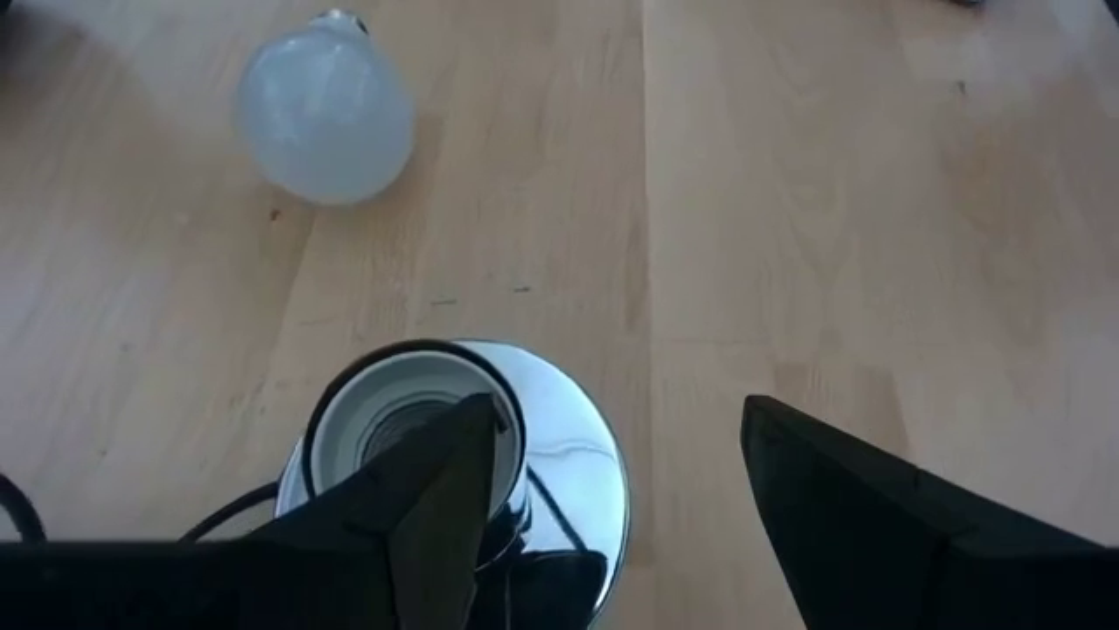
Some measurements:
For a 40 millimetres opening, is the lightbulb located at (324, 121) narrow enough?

no

